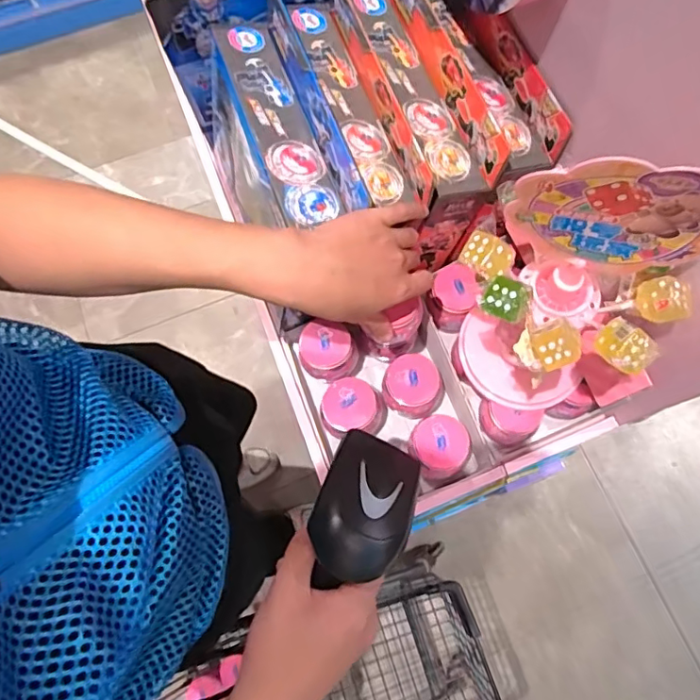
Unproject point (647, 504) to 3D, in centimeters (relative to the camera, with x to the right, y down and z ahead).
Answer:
(83.4, 43.0, 144.2)

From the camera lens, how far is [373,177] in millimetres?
490

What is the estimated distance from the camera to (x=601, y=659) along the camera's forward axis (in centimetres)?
135.1

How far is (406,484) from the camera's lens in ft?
1.289

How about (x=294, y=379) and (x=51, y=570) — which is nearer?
(x=51, y=570)

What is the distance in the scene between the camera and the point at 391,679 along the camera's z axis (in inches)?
53.17

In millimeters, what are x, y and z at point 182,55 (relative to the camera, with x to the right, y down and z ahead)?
(-172, -308, 570)

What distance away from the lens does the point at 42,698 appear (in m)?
0.286

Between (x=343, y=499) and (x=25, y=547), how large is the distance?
0.617 ft

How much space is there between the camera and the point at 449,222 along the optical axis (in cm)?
52.4

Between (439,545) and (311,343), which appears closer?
(311,343)

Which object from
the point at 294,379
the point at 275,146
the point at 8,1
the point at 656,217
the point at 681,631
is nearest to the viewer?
the point at 656,217

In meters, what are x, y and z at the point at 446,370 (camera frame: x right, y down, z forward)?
(0.117, 0.024, 0.634)

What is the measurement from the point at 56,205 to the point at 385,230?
0.237 m

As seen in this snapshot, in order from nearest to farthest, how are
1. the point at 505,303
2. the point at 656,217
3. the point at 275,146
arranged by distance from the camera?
the point at 656,217
the point at 505,303
the point at 275,146

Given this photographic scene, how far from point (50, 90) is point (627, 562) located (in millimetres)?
2389

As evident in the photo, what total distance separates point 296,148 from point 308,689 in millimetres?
433

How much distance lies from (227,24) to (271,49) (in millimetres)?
50

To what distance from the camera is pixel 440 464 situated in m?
0.532

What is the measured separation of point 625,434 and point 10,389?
1.528m

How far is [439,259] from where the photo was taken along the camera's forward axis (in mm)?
595

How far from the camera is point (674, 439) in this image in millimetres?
1476

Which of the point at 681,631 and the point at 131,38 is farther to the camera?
the point at 131,38
